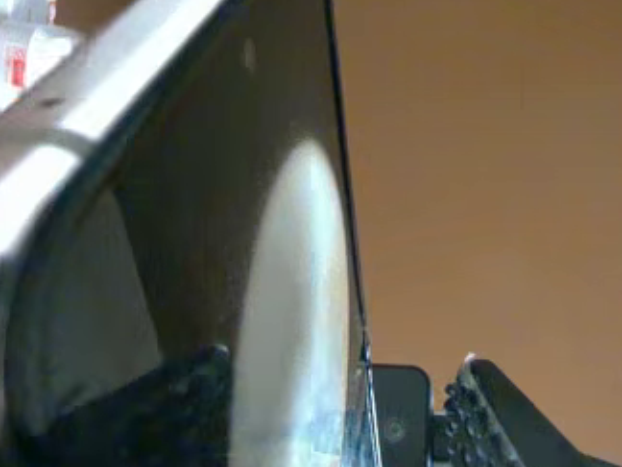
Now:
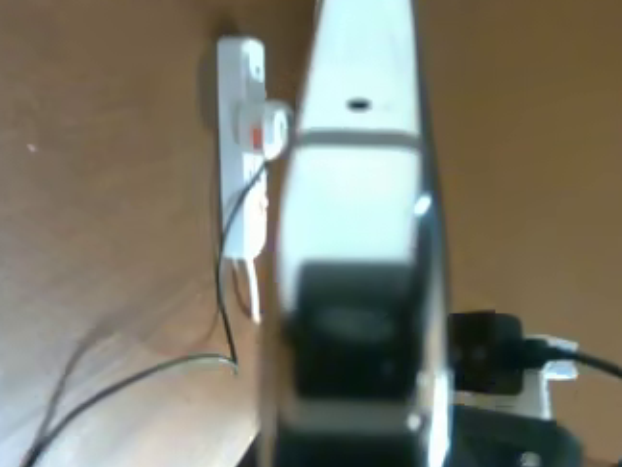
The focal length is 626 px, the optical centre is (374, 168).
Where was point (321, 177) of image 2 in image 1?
moved
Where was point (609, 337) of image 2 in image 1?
[449, 355]
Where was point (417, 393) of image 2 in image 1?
moved
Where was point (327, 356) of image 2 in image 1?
moved
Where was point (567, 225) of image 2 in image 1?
[424, 230]
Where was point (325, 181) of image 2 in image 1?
moved
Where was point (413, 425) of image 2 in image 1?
moved
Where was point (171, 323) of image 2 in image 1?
out of view
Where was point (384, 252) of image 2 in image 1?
moved
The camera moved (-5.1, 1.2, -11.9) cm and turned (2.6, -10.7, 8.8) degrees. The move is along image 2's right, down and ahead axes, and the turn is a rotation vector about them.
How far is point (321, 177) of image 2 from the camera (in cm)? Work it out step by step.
In image 1: it moved, so can't triangulate
Depth: about 7.3 cm
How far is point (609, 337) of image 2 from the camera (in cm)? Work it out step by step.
In image 1: (449, 355)
Lens distortion: small
With the camera's turn undone = (449, 355) rotated by (-2.6, 10.7, -8.8) degrees = (606, 372)
Disparity in y = 372 - 337 = 35 px
Pixels from centre = 372 - 168 = 204 px
Depth = (focal length * move down - pixels from centre * move ahead) / disparity = (626 * 1.2 - 204 * (-11.9)) / 35 = (751.2 - (-2427.6)) / 35 = 3178.8 / 35 = 90.8 cm
